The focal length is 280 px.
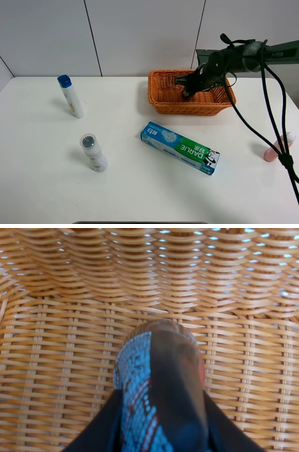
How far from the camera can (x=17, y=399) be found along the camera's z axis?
0.614 feet

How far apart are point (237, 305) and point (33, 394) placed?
0.144m

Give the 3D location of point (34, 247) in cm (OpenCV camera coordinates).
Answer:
(-6.3, -5.2, 15.7)

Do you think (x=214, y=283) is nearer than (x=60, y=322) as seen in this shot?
Yes

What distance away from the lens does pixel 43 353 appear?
192 millimetres

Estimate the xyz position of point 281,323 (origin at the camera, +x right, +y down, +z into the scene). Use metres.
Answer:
(0.085, -0.011, 0.182)

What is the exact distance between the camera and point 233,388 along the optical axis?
179 millimetres

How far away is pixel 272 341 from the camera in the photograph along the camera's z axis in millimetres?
182

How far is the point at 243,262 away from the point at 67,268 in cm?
10.1

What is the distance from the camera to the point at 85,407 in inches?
7.19

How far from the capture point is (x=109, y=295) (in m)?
0.187

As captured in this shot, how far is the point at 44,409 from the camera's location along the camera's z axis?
0.184m

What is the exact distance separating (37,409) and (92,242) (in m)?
0.112

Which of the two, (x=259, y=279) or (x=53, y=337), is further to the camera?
(x=53, y=337)

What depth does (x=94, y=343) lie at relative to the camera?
0.191 metres

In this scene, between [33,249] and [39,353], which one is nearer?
[33,249]

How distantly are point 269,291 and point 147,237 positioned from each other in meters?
0.079

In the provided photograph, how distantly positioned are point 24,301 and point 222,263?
13.6 cm

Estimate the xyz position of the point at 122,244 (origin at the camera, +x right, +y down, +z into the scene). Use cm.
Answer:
(-1.3, -5.0, 14.6)

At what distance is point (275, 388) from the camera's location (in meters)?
0.177
